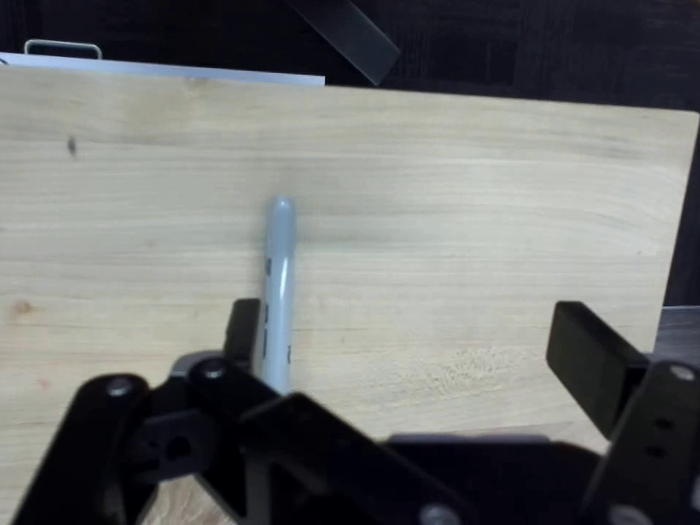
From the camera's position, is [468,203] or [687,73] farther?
[687,73]

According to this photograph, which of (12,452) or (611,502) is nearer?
(611,502)

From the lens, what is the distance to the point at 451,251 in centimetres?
23.3

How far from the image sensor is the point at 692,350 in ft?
4.92

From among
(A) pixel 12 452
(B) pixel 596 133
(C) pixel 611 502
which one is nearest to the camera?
(C) pixel 611 502

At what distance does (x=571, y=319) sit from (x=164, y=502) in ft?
0.59

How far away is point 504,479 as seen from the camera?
8.9cm

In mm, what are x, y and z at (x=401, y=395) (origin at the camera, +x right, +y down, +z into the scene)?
(23, 60, 243)

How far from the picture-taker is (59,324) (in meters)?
0.20

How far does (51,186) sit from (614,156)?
229mm

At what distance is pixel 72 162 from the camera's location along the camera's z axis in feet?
0.60

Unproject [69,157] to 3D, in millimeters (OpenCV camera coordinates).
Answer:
(-100, -38, 183)

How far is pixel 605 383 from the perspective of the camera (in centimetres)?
13.6

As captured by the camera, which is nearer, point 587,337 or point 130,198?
point 587,337

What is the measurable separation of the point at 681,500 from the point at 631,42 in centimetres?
139.4

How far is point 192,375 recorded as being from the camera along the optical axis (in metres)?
0.11

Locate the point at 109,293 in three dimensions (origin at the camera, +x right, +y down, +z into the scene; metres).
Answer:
(-0.092, 0.012, 0.198)

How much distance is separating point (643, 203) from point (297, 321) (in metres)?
0.17

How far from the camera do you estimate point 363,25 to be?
3.345 feet

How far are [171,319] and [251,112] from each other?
8.6 centimetres

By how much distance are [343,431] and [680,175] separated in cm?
23.3

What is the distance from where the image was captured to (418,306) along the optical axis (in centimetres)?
23.5

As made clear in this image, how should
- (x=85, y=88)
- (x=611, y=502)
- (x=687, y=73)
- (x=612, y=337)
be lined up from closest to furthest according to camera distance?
(x=611, y=502)
(x=612, y=337)
(x=85, y=88)
(x=687, y=73)
